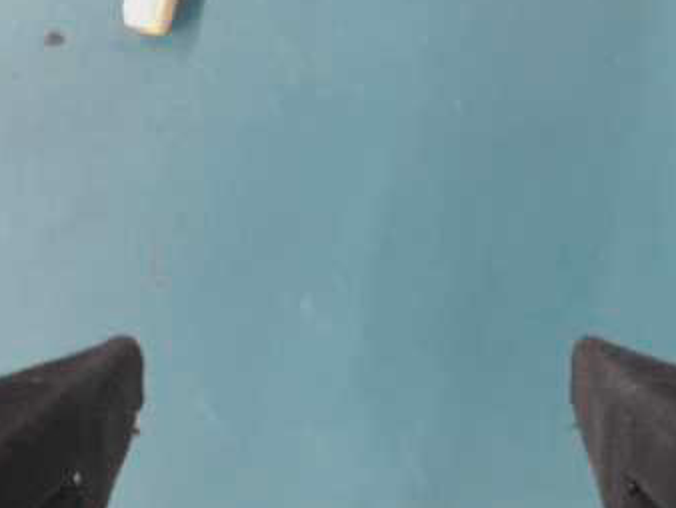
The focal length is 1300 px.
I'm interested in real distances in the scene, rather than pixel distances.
From point (301, 503) to point (505, 447) it is 3.4 centimetres.
Going straight from point (33, 19) to point (661, 301) covers 10.9 centimetres.
Checking point (505, 447) against point (615, 433), the one with less depth is point (615, 433).
Looking through the camera, point (217, 227) is about 20.8 centimetres away.
The photo places point (301, 503) at a depth of 20.7 centimetres.
Point (661, 301) is at a depth of 20.4 centimetres.
From the lens, point (33, 19) is about 20.9 centimetres away.
The distance separating point (217, 227) and point (389, 135) is roughly 3.1 centimetres.
